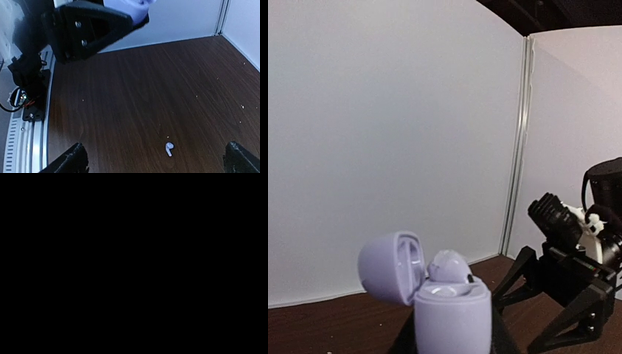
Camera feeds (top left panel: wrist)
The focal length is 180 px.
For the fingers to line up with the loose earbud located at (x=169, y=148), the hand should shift 3.2 centimeters to the right.
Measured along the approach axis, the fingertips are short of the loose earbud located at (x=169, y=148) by 18.4 centimeters.
